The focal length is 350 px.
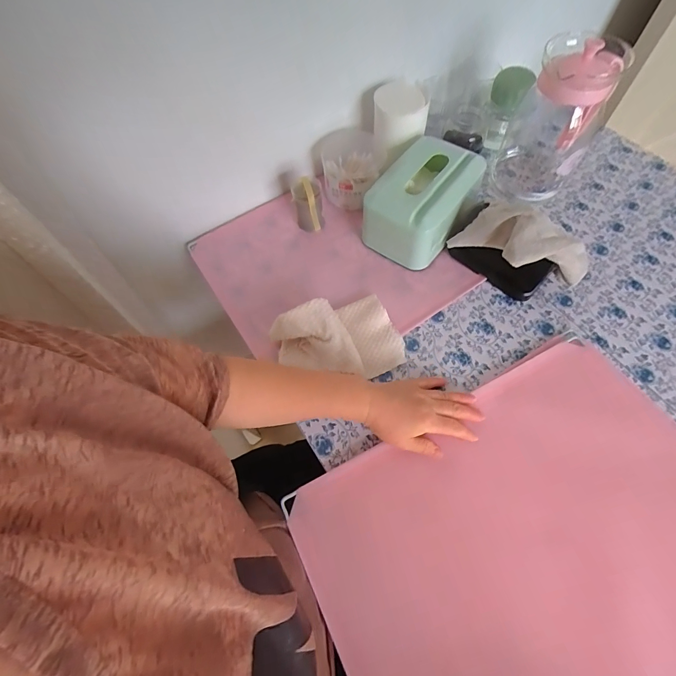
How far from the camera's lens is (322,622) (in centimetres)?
35.7

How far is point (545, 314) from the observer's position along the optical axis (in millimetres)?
506

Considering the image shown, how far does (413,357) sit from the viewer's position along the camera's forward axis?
1.587 feet

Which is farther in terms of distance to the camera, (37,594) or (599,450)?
(599,450)

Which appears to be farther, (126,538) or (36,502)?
(126,538)

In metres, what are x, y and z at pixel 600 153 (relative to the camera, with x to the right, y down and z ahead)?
(0.488, -0.342, 0.651)

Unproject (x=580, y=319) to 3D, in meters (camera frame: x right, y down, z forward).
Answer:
(0.345, -0.026, 0.499)

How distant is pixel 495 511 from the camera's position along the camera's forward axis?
464 mm

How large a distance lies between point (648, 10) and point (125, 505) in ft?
3.89

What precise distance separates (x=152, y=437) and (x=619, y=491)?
51.6 cm

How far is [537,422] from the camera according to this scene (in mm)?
461

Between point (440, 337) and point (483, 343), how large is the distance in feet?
0.19

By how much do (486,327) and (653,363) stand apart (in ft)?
0.71

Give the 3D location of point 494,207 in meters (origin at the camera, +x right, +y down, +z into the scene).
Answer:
(0.212, -0.177, 0.475)

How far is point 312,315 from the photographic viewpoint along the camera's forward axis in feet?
1.54

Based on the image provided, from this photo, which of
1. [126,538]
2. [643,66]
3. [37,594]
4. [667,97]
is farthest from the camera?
[667,97]

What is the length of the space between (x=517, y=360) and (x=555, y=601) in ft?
0.92

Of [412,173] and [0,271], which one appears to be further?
[412,173]

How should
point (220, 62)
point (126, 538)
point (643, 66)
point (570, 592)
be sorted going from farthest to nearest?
point (643, 66), point (570, 592), point (220, 62), point (126, 538)

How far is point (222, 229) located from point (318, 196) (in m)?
0.18

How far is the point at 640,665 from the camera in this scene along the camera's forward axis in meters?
0.35

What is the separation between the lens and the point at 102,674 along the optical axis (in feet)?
0.48

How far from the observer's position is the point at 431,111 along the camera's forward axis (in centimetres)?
65.6
